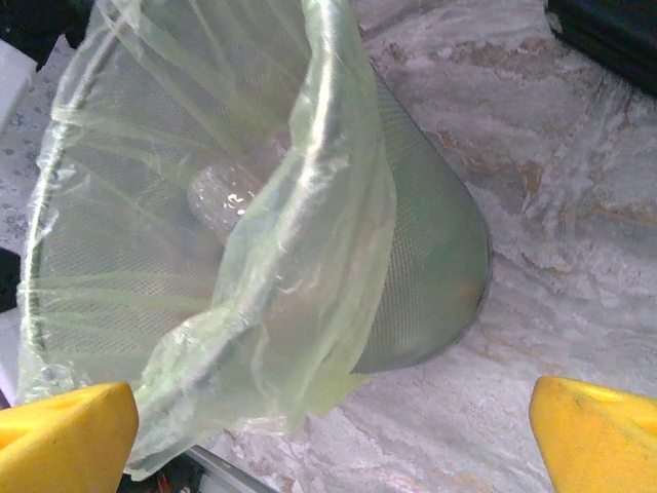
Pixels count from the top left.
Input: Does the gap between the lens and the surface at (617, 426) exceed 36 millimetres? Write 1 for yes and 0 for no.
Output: 1
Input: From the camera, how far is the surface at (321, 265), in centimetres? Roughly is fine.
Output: About 13 centimetres
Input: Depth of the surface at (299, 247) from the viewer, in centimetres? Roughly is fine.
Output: About 12 centimetres
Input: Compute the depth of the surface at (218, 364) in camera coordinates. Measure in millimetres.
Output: About 121 millimetres
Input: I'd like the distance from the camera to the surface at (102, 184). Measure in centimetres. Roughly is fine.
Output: About 31 centimetres
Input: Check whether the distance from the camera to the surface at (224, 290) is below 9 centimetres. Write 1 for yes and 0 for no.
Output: 0
